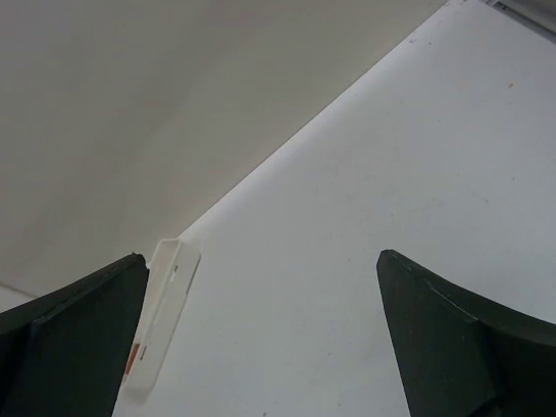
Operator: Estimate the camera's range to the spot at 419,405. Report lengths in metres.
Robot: 0.108 meters
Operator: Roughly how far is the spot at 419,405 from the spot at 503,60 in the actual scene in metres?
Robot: 0.574 meters
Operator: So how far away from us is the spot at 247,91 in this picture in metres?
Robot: 0.741 meters
